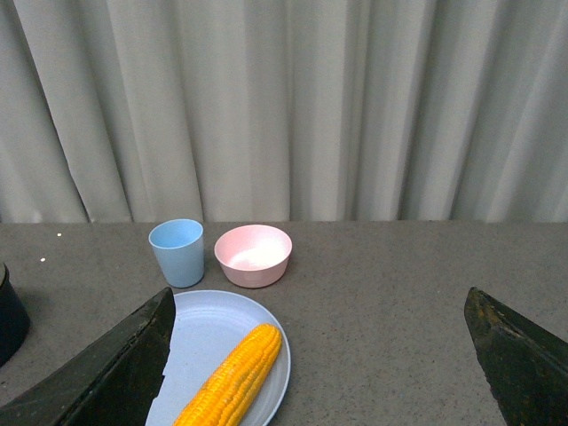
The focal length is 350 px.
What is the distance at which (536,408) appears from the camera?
0.075 metres

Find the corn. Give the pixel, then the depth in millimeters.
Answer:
(232, 377), 348 millimeters

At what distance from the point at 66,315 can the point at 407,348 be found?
46.4 cm

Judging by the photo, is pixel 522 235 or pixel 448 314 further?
pixel 522 235

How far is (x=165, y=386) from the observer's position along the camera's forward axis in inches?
15.30

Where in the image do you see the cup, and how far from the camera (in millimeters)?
(176, 253), 500 millimeters

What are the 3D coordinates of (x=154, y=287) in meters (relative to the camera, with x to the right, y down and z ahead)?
(-0.198, 0.109, 0.539)

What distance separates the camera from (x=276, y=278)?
1.764 ft

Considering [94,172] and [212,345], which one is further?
[94,172]

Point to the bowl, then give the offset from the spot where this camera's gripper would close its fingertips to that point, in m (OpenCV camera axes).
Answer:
(253, 254), offset (-0.061, 0.041, 0.506)

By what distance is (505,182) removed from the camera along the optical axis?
25.72 inches

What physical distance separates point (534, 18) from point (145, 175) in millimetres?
682

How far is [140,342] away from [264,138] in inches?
22.37

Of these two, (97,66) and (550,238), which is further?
(550,238)

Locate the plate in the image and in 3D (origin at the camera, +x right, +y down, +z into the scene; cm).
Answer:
[200, 329], at (-11.0, 14.7, 45.9)

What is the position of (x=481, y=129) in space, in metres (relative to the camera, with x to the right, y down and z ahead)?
(0.362, -0.162, 0.644)

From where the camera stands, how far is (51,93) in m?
0.551

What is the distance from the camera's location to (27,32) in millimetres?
506

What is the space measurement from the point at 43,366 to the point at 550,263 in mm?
756

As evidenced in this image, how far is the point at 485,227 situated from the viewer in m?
0.680

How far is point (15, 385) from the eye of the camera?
1.313ft
